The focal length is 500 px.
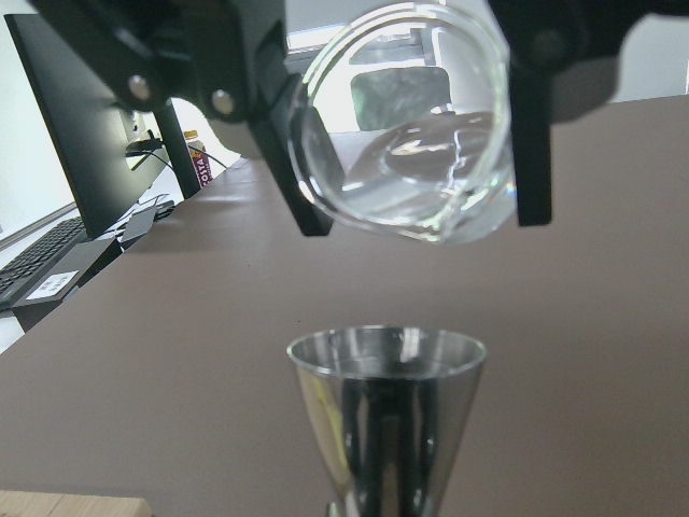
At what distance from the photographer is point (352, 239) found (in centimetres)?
67.6

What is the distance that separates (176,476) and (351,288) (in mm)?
269

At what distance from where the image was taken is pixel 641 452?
31.7 centimetres

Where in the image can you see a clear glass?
[403,129]

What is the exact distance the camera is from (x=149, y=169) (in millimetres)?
1007

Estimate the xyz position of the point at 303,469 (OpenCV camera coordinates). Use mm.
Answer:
(-30, 145, 351)

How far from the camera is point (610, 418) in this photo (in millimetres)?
344

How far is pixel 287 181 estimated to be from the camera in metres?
0.15

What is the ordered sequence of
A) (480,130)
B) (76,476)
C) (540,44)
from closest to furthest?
(540,44)
(480,130)
(76,476)

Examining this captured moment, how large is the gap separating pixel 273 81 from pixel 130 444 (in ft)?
1.21

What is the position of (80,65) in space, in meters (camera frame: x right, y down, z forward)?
(-0.417, -0.309, 0.785)

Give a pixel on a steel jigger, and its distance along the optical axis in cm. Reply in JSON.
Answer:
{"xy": [385, 409], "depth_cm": 10.2}

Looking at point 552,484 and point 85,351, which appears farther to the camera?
point 85,351

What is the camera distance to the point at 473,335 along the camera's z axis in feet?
1.48

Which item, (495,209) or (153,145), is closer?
(495,209)

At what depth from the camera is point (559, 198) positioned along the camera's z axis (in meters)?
0.68

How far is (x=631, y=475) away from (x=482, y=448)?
0.292 feet

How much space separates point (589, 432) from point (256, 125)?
1.046ft

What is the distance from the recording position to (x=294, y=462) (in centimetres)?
35.8
